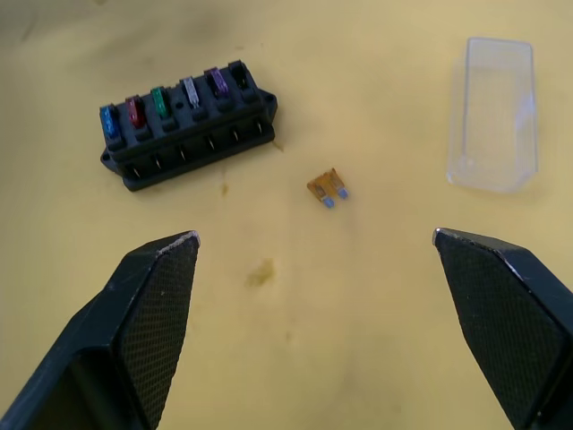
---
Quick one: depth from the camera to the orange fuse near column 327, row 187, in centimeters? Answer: 19.4
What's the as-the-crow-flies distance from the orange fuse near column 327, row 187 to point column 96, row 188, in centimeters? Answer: 13.7
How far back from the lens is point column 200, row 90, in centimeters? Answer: 19.8
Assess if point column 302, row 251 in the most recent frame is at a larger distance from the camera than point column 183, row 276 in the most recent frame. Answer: yes
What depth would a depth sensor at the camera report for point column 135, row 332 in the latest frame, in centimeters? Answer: 6.2
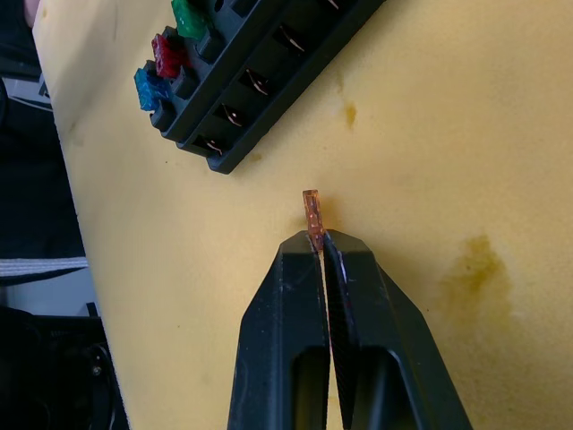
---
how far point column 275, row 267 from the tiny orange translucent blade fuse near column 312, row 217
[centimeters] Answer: 3.1
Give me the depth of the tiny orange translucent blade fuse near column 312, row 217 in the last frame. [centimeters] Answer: 10.5
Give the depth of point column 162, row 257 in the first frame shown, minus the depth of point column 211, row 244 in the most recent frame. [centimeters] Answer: -7.1
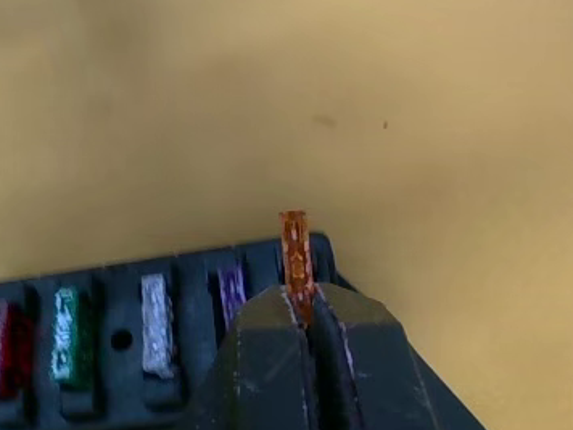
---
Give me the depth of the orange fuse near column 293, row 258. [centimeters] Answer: 11.1
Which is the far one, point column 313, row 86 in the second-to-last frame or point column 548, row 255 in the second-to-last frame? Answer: point column 313, row 86 in the second-to-last frame
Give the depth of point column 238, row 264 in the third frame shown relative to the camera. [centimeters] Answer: 13.1
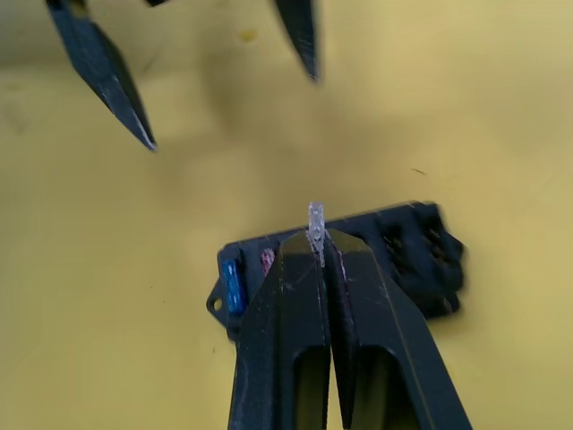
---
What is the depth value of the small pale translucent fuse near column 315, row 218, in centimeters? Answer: 9.8
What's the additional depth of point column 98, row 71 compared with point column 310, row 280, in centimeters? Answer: 6.3
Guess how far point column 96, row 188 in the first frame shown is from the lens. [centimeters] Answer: 20.9
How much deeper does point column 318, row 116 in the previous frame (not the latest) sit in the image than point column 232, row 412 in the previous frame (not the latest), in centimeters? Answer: 11.0
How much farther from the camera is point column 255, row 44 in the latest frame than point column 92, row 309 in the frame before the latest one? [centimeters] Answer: 7.8
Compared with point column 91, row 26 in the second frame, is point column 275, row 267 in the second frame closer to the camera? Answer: yes
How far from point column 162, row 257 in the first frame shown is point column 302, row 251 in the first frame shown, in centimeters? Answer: 11.5
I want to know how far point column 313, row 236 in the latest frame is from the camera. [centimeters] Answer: 8.9
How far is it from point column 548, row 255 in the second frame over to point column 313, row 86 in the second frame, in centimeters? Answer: 8.2
